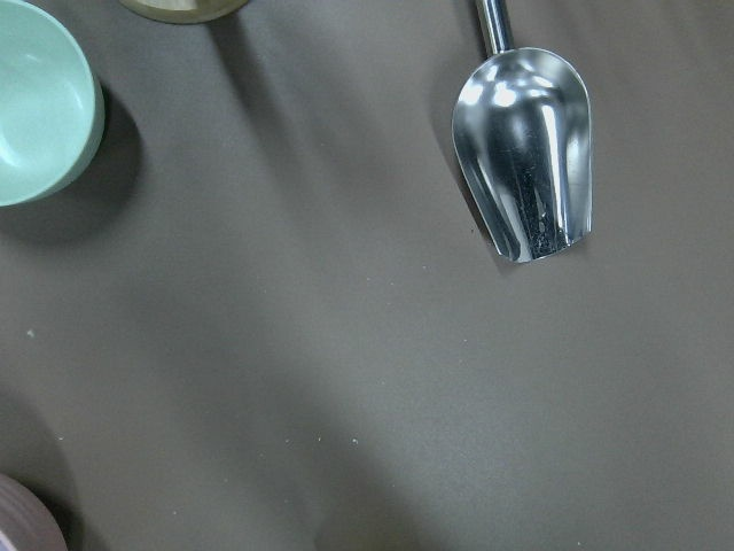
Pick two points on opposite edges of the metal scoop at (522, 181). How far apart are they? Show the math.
Physical size: about 14.5 cm
Edge pixels: (522, 48), (522, 261)
Apparent size = 261 - 48 = 213 px
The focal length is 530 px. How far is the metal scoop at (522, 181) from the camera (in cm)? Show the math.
Depth = focal length * physical size / apparent size = 530 * 14.5 / 213 = 36.1 cm
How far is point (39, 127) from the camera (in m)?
0.381
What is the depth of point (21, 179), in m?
0.375
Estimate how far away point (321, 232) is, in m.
0.397
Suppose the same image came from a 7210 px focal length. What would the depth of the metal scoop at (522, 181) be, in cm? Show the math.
Depth = focal length * physical size / apparent size = 7210 * 14.5 / 213 = 490.8 cm
